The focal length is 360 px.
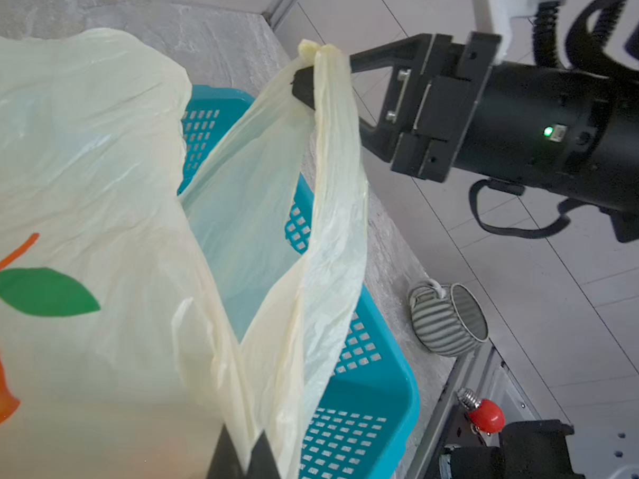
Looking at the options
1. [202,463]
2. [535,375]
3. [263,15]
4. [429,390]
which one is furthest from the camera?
[535,375]

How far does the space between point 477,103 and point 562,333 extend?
65.1 centimetres

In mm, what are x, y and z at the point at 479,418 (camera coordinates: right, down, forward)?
(218, 239, 577)

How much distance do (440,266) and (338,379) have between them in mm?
447

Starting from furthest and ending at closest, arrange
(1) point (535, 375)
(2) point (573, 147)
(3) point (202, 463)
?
1. (1) point (535, 375)
2. (2) point (573, 147)
3. (3) point (202, 463)

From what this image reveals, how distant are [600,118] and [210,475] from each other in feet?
0.780

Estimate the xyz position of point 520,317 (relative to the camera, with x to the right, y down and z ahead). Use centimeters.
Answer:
(35.4, 13.3, 75.4)

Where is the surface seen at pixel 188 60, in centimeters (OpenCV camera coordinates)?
(-19.3, -24.7, 48.5)

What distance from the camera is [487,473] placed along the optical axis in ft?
1.536

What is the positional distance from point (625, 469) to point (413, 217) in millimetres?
470

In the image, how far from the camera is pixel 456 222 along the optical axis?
0.749m

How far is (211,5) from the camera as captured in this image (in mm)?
602

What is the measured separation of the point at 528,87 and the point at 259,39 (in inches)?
22.20

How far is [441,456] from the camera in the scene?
0.504 meters

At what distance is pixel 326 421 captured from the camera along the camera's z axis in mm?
364

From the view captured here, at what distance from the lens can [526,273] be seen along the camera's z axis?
72.3 centimetres

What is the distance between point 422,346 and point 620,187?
0.438m

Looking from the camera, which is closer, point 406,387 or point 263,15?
point 406,387

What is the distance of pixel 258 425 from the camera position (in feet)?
0.278

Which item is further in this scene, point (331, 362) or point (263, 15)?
point (263, 15)

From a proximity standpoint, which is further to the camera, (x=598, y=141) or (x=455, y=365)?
(x=455, y=365)

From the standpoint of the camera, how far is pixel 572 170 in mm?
221

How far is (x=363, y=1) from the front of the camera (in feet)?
2.334
